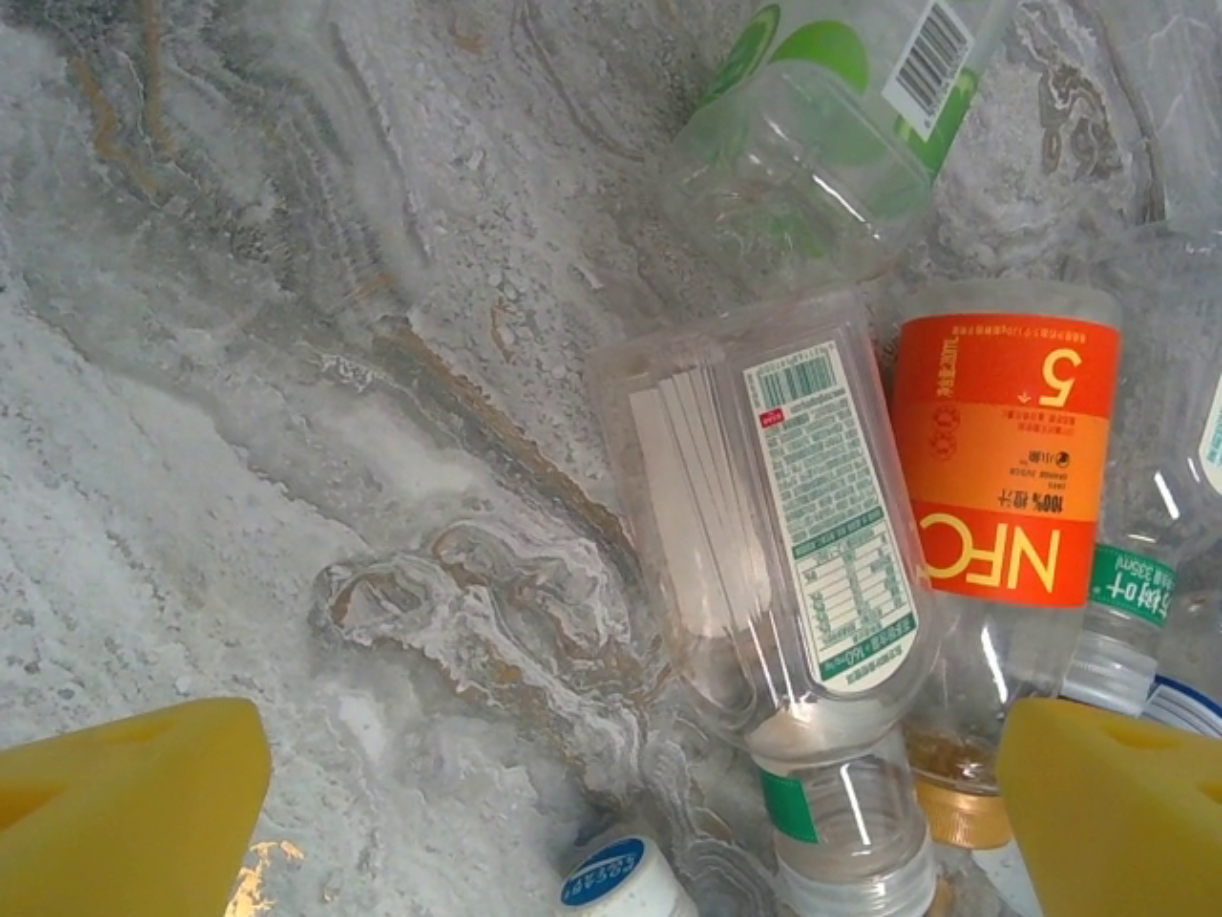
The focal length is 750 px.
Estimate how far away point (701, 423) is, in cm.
15.7
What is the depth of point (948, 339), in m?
0.204
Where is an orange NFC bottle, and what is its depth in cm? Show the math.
Position in the image: (1007, 367)
Opposite edges: (953, 843), (1017, 281)
Size in the image = sqrt((1017 - 953)**2 + (843 - 281)**2) = 566 px
True size ~ 15.7 cm
Distance from the camera = focal length * true size / size in the image = 750 * 15.7 / 566 = 20.8 cm
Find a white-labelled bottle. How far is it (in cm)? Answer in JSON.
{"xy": [799, 172], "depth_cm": 17.0}
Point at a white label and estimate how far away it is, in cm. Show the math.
Position in the image: (850, 581)
Opposite edges: (797, 354), (873, 685)
Size in the image = sqrt((873 - 797)**2 + (685 - 354)**2) = 340 px
True size ~ 7.6 cm
Distance from the camera = focal length * true size / size in the image = 750 * 7.6 / 340 = 16.8 cm
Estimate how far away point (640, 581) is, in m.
0.210
